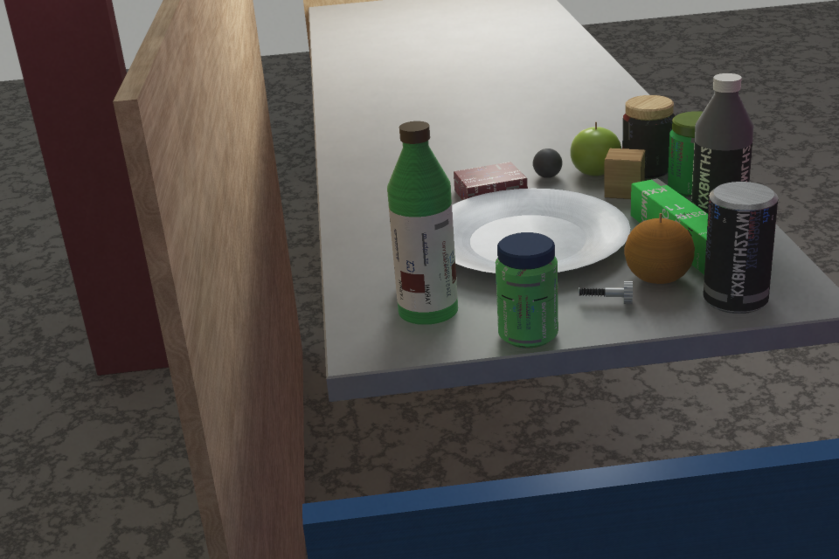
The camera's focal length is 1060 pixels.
Let me know the depth of the block near (623, 171). Round it. Spell it out. four feet
Estimate the distance between the camera and the spot at (467, 416). Round it. Spell it out. eight feet
Is the spot at (592, 113) in excess of 9 feet from the lens? Write 1 for yes and 0 for no. 0
Under 1 foot from the camera, the spot at (534, 495)? Write 1 for yes and 0 for no. 0
Which object, the jar near (527, 289) or the box near (488, 180), has more distance to the camera? the box
What is the depth value of the ball near (547, 162)? Round it. Spell it out. five feet
Camera-to-spot at (201, 51) range? Round it. Spell it out. four feet
